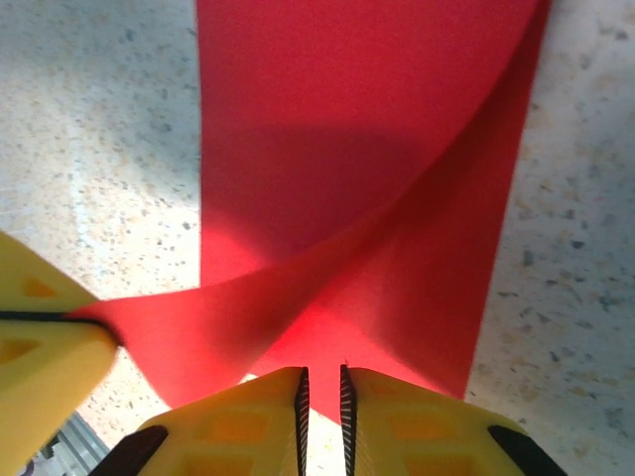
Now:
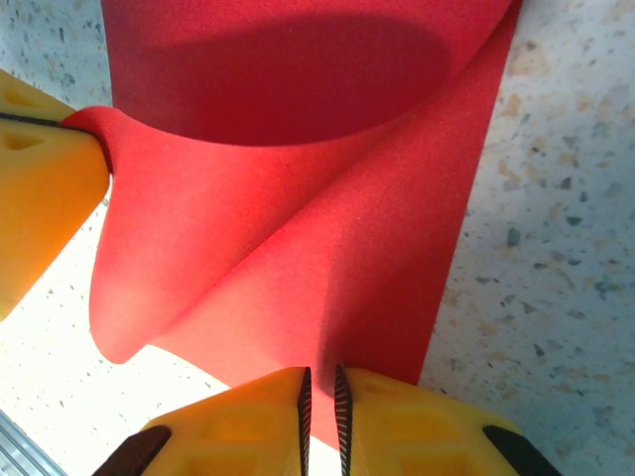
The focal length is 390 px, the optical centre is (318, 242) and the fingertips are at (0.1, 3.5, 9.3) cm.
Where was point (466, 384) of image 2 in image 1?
[493, 387]
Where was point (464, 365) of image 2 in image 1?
[490, 370]
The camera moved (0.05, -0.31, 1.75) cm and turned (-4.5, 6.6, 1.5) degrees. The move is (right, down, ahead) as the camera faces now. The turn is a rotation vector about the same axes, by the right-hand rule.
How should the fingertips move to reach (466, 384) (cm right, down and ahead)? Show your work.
Same point in image 1: (493, 387)
Lens distortion: small
Without the rotation = (493, 387) rotated by (4.5, -6.6, -1.5) degrees = (441, 344)
Shift in y = 344 - 384 = -40 px
Pixels from centre = 344 - 242 = 102 px
Depth = (focal length * move down - pixels from centre * move ahead) / shift = (390 * (-0.31) - 102 * 1.75) / (-40) = (-120.9 - 178.5) / (-40) = -299.4 / (-40) = 7.5 cm
Right of the camera = (x - centre x) * depth / focal length = (466 - 318) * 7.5 / 390 = 2.8 cm
Down from the camera = (y - centre y) * depth / focal length = (384 - 242) * 7.5 / 390 = 2.7 cm
Offset = (right, down, depth) - fingertips = (2.8, 2.7, 7.5) - (0.1, 3.5, 9.3) = (2.7, -0.8, -1.8) cm
Would closing now pinch that exact spot? maybe
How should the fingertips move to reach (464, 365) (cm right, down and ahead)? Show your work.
Same point in image 1: (490, 370)
Lens distortion: small
Without the rotation = (490, 370) rotated by (4.5, -6.6, -1.5) degrees = (438, 329)
Shift in y = 329 - 365 = -36 px
Pixels from centre = 329 - 242 = 87 px
Depth = (focal length * move down - pixels from centre * move ahead) / shift = (390 * (-0.31) - 87 * 1.75) / (-36) = (-120.9 - 152.25) / (-36) = -273.15 / (-36) = 7.6 cm
Right of the camera = (x - centre x) * depth / focal length = (464 - 318) * 7.6 / 390 = 2.8 cm
Down from the camera = (y - centre y) * depth / focal length = (365 - 242) * 7.6 / 390 = 2.4 cm
Offset = (right, down, depth) - fingertips = (2.8, 2.4, 7.6) - (0.1, 3.5, 9.3) = (2.7, -1.1, -1.7) cm
Would closing now pinch that exact spot? maybe
